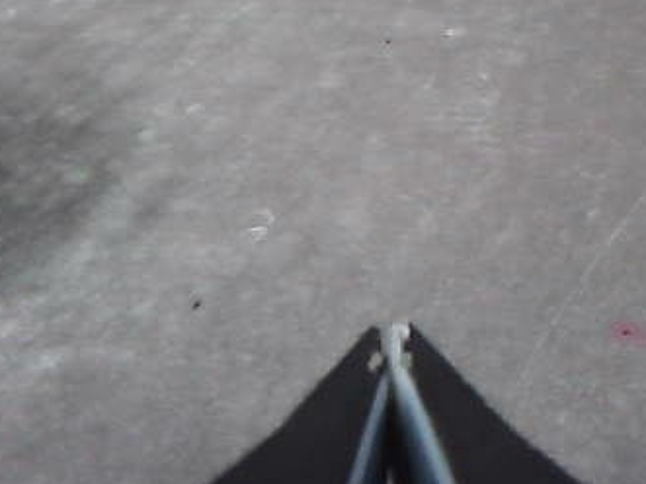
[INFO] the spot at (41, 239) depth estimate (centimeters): 39.7
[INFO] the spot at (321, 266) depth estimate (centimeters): 35.0
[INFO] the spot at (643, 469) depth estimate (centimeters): 25.1
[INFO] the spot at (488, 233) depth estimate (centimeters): 34.9
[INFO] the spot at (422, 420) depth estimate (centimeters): 9.9
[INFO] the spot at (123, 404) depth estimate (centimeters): 30.8
